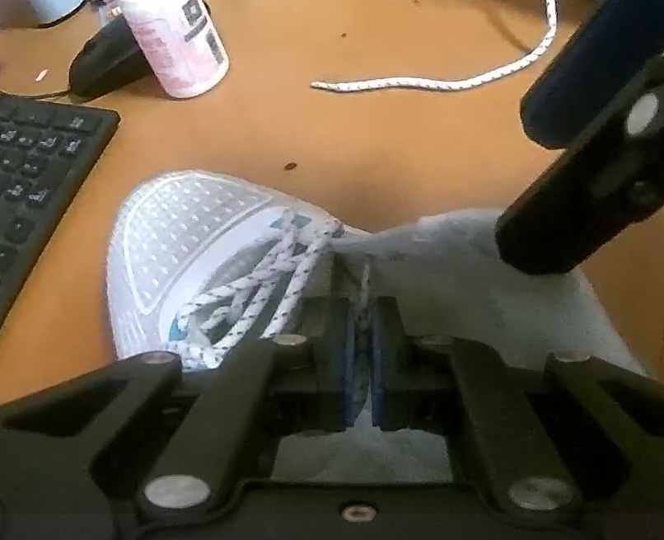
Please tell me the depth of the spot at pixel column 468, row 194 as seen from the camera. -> 10.5 inches.
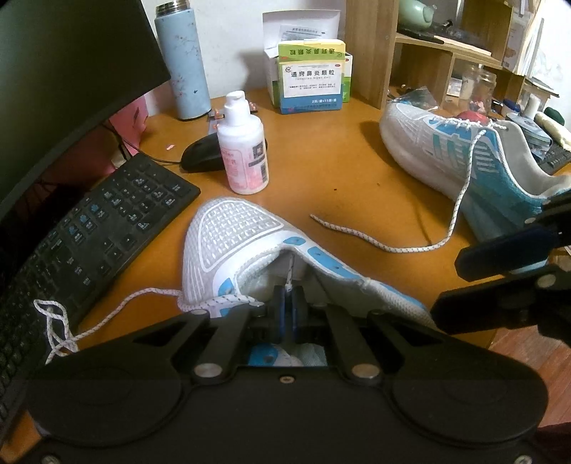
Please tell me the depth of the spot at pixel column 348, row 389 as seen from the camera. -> 2.1 inches.
